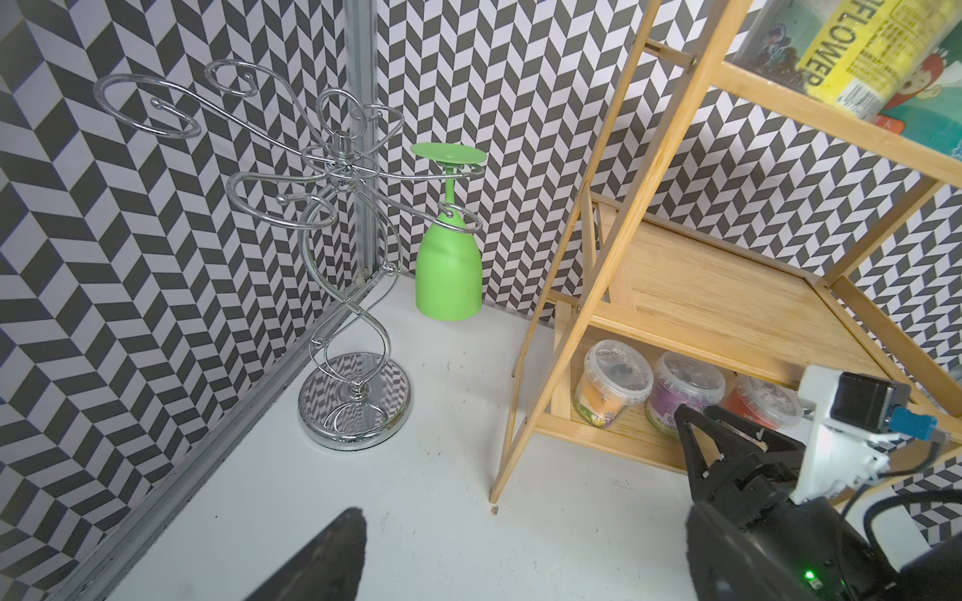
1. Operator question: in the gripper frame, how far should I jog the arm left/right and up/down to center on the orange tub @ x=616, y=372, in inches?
4.2 in right and 4.2 in down
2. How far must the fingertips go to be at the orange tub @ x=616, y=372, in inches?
Roughly 10.4 in
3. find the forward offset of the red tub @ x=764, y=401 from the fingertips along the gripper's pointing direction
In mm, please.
Roughly 219 mm
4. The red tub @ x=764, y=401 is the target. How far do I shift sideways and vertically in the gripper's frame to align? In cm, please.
27.0 cm right and 14.4 cm down
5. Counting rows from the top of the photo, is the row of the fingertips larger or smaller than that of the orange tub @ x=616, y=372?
Larger
